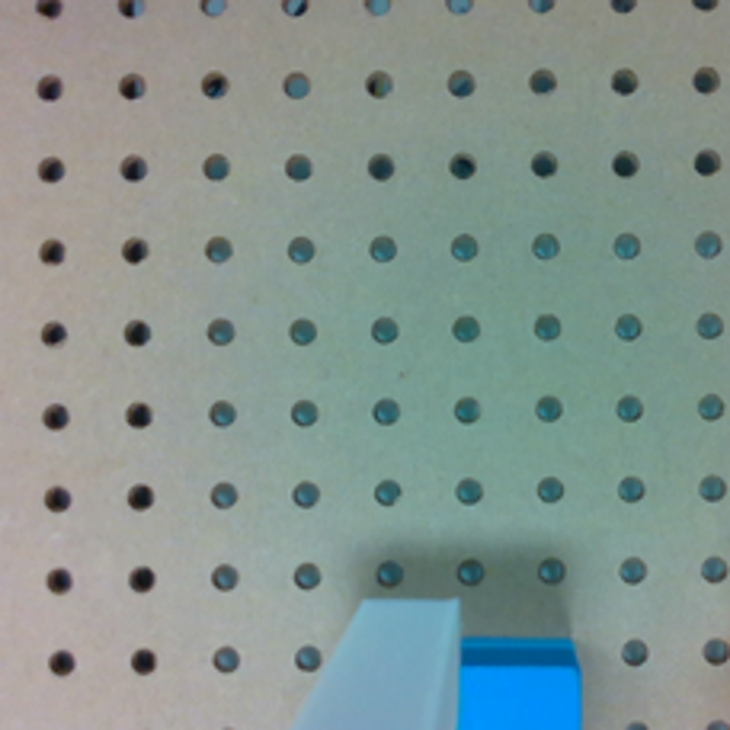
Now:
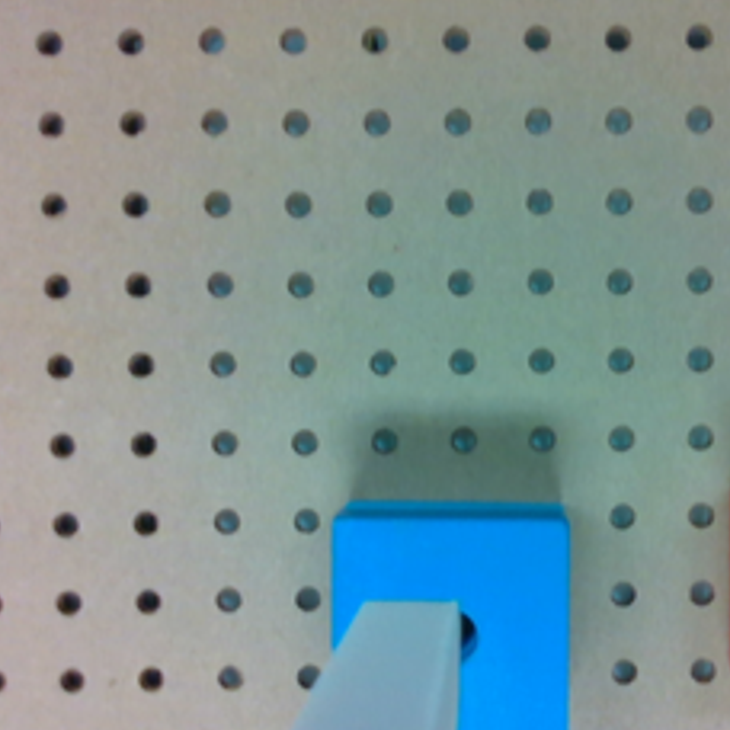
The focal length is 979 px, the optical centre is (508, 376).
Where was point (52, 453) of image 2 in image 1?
[49, 588]
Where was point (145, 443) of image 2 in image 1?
[144, 578]
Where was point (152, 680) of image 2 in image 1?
out of view
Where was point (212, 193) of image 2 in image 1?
[216, 321]
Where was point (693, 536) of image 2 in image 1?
[708, 673]
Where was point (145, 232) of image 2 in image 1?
[147, 360]
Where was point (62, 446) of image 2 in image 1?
[59, 581]
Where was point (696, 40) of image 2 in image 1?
[704, 165]
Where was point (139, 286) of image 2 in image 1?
[140, 416]
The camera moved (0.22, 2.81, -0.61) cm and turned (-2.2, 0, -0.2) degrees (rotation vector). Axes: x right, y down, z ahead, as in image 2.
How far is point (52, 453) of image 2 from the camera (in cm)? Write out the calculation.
Match in image 1: (49, 588)
Lens distortion: small
Without the rotation = (49, 588) rotated by (2.2, 0, 0.2) degrees = (52, 547)
Disparity in y = 547 - 453 = 94 px
Pixels from centre = 547 - 376 = 171 px
Depth = (focal length · move down - pixels from centre · move ahead) / disparity = (979 · 2.81 - 171 · (-0.61)) / 94 = (2750.99 - (-104.31)) / 94 = 2855.3 / 94 = 30.4 cm
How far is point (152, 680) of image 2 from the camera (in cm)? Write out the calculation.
Match in image 1: out of view, so can't triangulate
Depth by eye ≈ 31.3 cm
